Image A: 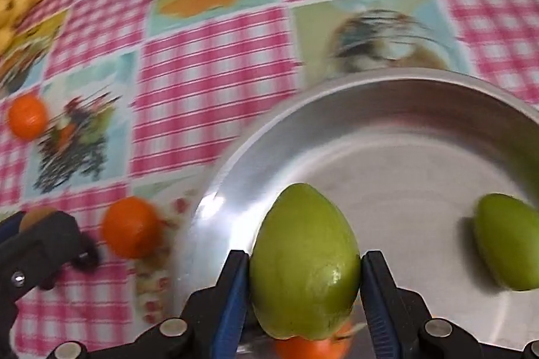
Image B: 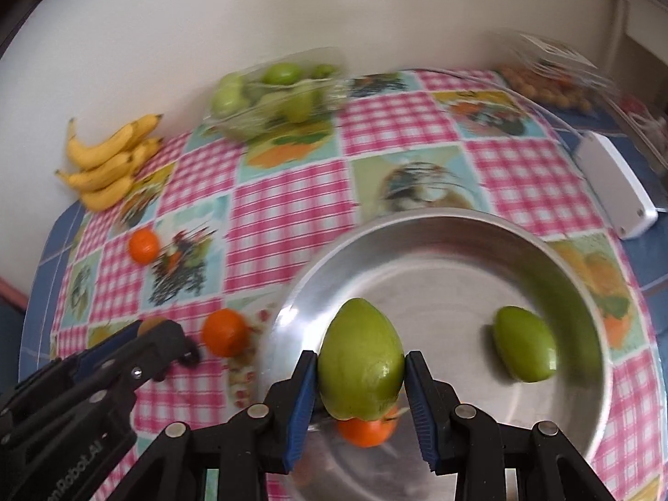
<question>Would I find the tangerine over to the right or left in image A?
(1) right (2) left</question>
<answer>2</answer>
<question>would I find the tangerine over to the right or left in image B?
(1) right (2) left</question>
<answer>2</answer>
